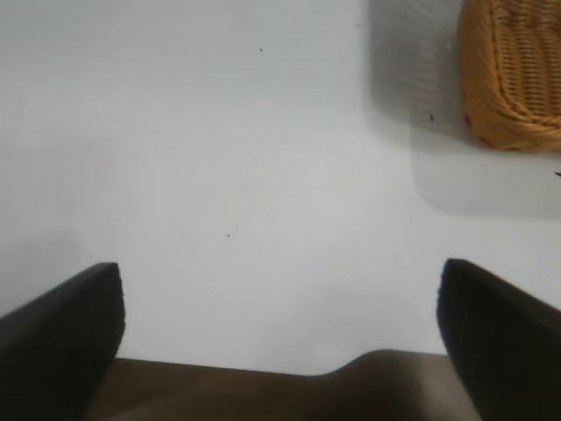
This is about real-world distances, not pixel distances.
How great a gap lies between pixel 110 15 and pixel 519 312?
1.415ft

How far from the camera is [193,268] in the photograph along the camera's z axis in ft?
1.160

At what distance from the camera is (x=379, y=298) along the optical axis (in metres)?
0.358

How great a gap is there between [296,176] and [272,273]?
0.084m

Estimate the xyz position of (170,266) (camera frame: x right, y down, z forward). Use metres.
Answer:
(-0.090, 0.052, 0.353)

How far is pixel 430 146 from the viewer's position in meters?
0.402

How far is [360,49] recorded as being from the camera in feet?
1.401

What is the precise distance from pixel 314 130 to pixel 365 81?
70 mm

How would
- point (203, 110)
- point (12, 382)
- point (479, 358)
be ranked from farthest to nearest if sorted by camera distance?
point (203, 110), point (479, 358), point (12, 382)

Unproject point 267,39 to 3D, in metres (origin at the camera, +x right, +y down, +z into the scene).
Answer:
(-0.017, -0.148, 0.422)

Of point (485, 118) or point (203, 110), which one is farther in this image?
point (203, 110)

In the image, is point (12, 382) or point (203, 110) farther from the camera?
point (203, 110)

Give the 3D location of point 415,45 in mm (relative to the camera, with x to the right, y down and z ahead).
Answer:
(124, -146, 433)

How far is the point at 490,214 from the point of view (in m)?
0.388

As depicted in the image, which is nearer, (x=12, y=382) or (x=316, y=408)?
(x=12, y=382)

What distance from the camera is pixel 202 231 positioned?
36.3cm

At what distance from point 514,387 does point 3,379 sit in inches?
3.64

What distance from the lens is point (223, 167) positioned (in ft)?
1.250

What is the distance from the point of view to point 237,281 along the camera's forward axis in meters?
0.353

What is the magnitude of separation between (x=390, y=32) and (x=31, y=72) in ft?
1.069

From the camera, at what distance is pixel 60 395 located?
93mm

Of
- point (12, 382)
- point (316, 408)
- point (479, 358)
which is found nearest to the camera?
point (12, 382)
